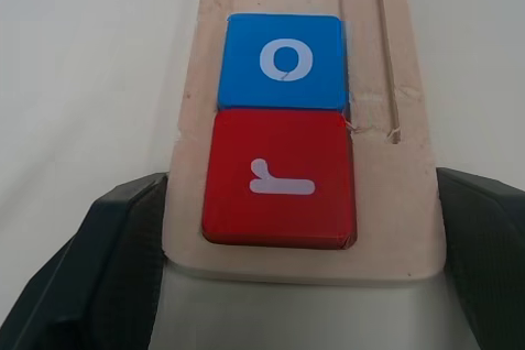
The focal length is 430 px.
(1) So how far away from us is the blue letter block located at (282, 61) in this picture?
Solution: About 11.1 cm.
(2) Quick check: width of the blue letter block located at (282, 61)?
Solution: 3.1 cm or so.
